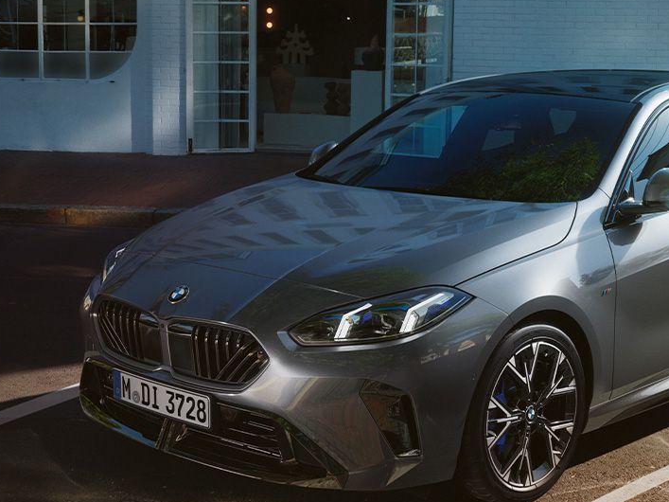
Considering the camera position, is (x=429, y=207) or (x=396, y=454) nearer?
(x=396, y=454)

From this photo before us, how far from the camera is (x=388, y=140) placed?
5827 millimetres

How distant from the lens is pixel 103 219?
11.5 metres

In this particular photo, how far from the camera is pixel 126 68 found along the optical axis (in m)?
16.7

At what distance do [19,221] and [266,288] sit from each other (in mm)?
7825

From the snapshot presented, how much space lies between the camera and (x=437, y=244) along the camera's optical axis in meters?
4.39

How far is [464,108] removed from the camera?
5748 millimetres

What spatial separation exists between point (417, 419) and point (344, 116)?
13.9 metres

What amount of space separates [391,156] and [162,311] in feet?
5.52

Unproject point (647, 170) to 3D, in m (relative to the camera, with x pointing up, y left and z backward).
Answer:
(0.33, -1.29, -5.12)

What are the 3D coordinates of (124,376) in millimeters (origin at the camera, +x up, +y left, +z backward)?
(-446, 747, -4493)

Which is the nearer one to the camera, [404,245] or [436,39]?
[404,245]

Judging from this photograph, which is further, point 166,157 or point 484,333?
point 166,157

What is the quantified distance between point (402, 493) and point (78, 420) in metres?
1.63

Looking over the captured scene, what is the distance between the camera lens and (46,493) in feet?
15.2

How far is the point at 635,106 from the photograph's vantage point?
5306 mm

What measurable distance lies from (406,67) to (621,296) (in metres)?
11.5

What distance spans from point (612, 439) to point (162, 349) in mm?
2058

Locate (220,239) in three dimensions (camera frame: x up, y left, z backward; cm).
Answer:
(4, 43, -473)

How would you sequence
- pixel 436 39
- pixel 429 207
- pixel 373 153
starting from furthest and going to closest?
pixel 436 39
pixel 373 153
pixel 429 207

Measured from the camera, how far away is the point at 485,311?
4194 millimetres

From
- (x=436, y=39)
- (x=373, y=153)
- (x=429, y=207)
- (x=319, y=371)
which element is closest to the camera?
(x=319, y=371)

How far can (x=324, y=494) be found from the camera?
4.64 metres
